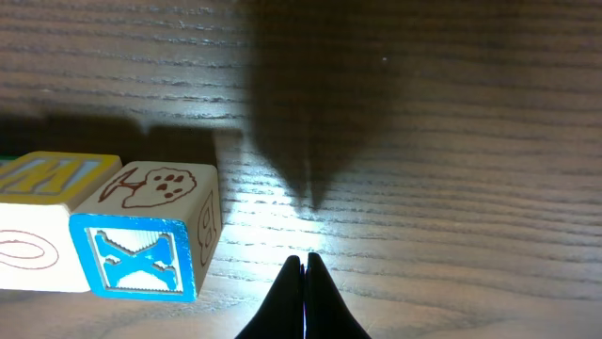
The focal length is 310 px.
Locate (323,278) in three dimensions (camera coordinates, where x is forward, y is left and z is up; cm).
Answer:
(7.6, -0.6, -2.7)

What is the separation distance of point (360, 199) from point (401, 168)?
0.056 ft

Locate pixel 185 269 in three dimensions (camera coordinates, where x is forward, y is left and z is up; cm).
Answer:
(8.1, 3.0, -2.7)

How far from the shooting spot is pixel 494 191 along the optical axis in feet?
0.337

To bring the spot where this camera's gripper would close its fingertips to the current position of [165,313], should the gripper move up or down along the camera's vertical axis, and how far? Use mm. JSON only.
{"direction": "down", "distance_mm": 29}

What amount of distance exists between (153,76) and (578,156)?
134 mm

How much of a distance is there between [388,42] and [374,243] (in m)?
0.070

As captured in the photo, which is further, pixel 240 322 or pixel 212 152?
pixel 240 322

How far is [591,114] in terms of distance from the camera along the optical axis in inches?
3.56

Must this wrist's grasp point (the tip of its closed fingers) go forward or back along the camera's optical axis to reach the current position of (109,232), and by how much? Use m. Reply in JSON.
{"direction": "back", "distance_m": 0.019}

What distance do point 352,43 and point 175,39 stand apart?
4.9cm

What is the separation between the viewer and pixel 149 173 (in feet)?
0.302

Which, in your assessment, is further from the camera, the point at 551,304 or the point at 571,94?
the point at 551,304

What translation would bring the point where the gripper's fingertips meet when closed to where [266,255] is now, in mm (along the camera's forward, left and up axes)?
(23, 12, 1)

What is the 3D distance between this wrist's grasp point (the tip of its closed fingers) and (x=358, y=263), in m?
0.033

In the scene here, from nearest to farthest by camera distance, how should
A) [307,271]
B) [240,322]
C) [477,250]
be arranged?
[307,271], [477,250], [240,322]

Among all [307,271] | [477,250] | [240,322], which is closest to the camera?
[307,271]

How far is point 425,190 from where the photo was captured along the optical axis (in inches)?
4.07

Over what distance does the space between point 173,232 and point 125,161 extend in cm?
4.0

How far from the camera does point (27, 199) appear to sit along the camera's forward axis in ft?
0.253

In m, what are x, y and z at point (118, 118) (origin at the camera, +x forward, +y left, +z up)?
(0.094, 0.056, 0.015)

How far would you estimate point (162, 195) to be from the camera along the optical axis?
83mm

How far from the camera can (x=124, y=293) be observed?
85 mm

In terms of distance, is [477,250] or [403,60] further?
[477,250]

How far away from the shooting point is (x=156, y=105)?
3.62 inches

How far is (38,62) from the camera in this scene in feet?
0.285

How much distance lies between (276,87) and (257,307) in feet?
0.306
